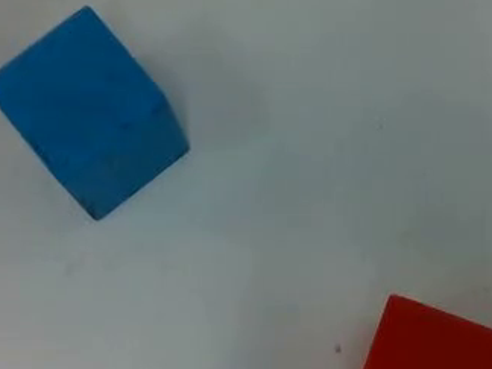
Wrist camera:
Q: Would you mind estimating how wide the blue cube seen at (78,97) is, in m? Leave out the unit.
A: 0.07
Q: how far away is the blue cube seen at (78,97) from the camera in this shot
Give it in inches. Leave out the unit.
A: 13
